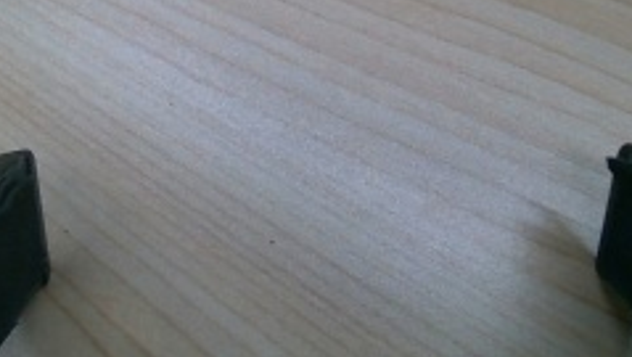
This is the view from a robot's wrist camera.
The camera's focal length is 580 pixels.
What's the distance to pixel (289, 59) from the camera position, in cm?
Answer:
11.3 centimetres
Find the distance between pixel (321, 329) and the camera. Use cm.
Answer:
9.5 centimetres
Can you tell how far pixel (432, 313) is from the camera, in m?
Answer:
0.097 metres
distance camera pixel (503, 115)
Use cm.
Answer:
11.1 centimetres
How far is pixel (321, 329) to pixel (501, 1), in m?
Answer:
0.077 metres
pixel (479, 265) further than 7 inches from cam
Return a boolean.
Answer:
false
